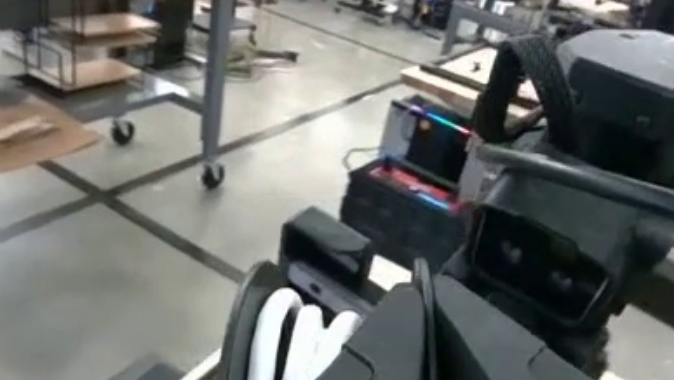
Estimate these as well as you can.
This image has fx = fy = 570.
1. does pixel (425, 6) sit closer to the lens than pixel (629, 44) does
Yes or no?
No.
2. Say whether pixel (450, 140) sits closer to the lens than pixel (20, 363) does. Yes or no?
No.
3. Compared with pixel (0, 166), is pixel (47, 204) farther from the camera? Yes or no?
Yes.
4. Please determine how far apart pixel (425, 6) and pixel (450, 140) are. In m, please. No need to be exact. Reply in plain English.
~3.3 m
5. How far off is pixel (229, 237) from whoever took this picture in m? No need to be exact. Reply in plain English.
I'd say 2.2 m.
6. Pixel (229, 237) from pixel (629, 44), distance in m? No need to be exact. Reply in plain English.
It comes to 2.1 m.
